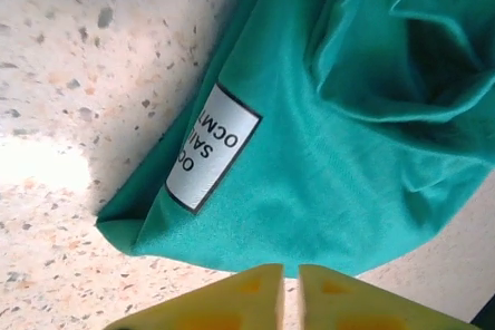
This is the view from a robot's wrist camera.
Question: Would a gripper nudging the teal cloth @ x=447, y=29 straight to the image's closest side edge push it right or left?
A) right
B) left
Answer: A

Question: Suppose the image were accidentally flipped left-to-right. On which side of centre would the teal cloth @ x=447, y=29 then be, right or left?
A) left
B) right
Answer: A

